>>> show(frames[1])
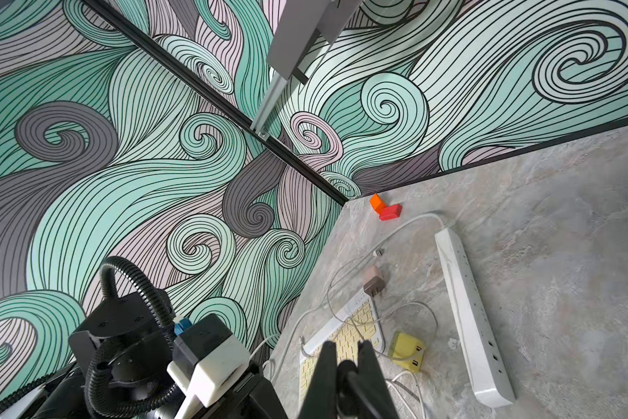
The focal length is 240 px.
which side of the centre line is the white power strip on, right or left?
right

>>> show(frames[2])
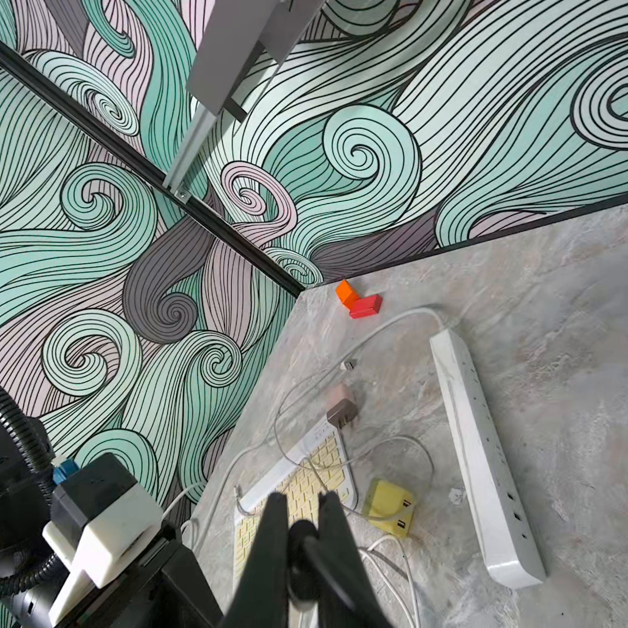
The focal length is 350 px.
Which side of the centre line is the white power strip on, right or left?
right

